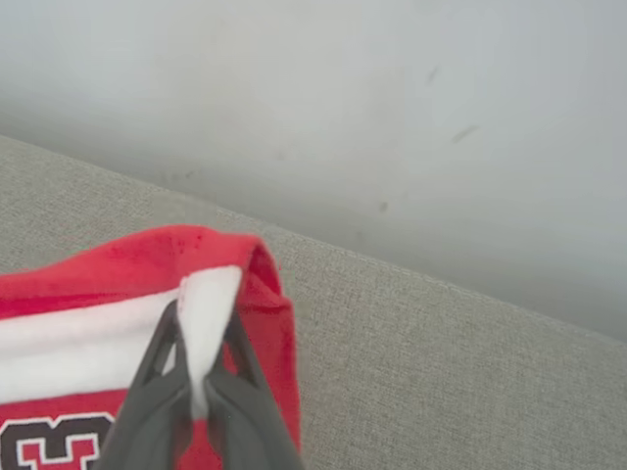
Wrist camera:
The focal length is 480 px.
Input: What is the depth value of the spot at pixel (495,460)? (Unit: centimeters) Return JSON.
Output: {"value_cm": 21.2}
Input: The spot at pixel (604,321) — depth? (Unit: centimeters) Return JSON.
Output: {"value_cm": 38.4}
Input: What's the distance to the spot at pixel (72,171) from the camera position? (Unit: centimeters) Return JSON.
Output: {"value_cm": 27.9}
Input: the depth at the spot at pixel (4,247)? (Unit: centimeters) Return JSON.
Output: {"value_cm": 22.9}
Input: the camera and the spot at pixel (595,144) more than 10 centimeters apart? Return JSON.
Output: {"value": true}
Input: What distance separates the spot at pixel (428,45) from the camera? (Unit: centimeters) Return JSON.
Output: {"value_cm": 27.5}
